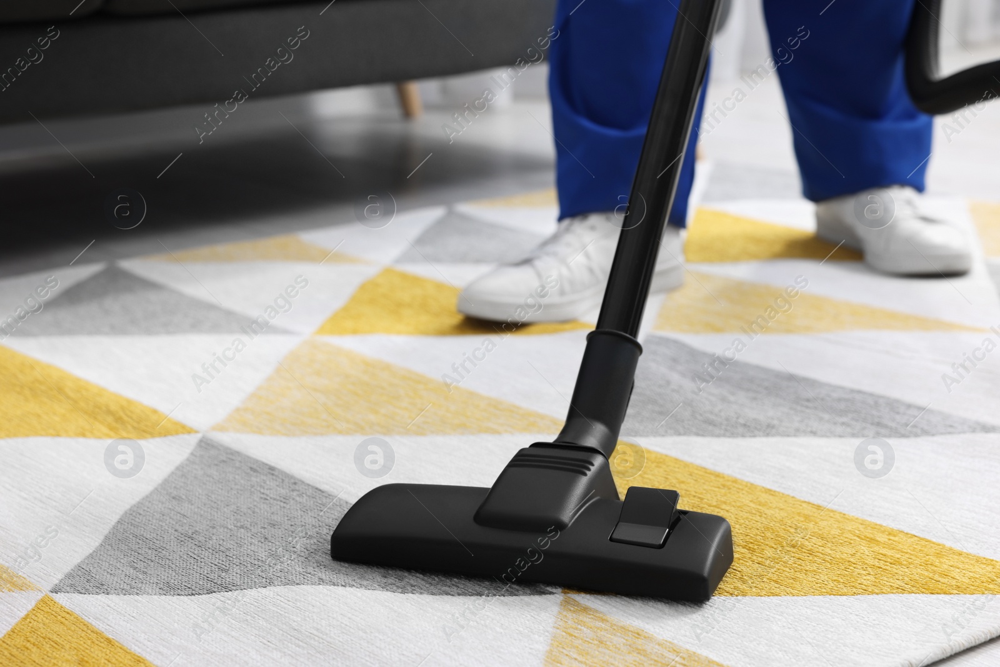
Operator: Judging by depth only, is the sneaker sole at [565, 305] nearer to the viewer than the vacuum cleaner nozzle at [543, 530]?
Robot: No.
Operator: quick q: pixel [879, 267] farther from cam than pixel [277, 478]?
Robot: Yes.
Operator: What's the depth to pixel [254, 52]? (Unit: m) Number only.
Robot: 1.78
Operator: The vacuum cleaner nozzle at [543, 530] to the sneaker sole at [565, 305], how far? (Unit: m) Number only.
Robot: 0.51
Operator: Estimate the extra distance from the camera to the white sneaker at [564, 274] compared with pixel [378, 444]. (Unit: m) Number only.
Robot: 0.29
